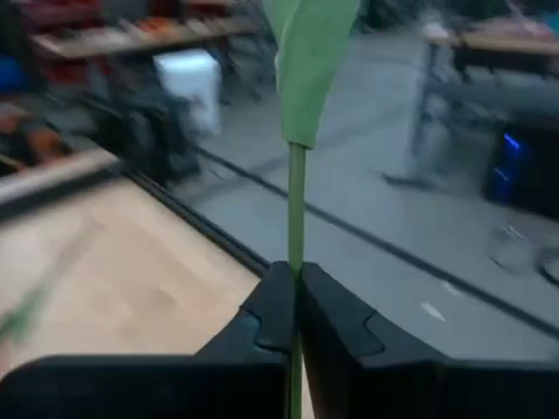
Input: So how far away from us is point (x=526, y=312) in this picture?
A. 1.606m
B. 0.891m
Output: A. 1.606m
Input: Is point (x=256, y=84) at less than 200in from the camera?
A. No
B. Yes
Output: B. Yes
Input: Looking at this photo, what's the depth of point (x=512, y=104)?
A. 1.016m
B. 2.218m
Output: B. 2.218m
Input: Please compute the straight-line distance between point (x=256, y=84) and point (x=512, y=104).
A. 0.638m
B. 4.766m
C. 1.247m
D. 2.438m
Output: D. 2.438m
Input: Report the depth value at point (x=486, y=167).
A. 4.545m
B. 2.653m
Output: B. 2.653m
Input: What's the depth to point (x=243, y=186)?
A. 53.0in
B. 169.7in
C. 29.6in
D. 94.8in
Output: D. 94.8in
